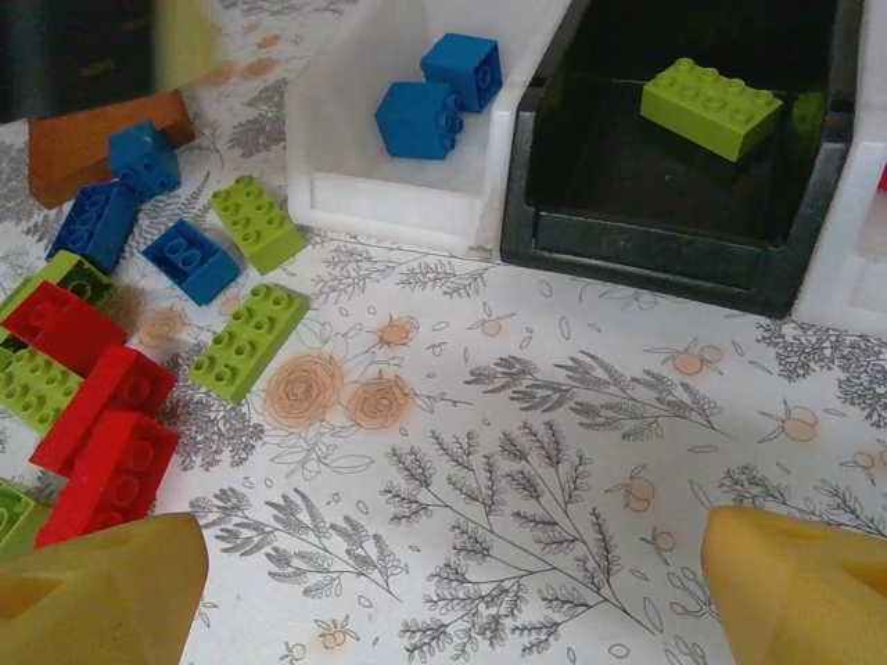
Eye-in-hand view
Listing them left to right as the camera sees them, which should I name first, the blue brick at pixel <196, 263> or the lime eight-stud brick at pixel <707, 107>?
the blue brick
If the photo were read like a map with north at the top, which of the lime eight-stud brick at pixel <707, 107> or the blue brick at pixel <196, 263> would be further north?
the lime eight-stud brick
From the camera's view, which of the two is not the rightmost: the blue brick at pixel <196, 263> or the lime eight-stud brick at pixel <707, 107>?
the blue brick
